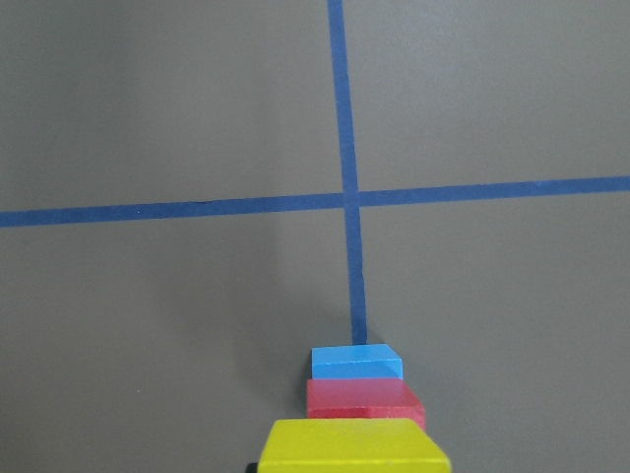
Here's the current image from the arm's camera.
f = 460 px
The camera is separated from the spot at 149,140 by 11.6 inches.
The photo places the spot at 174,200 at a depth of 11.5 inches.
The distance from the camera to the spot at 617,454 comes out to 11.3 inches.
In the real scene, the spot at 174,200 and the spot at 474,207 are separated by 7.6 inches, point to point.
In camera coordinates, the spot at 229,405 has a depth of 11.3 inches.
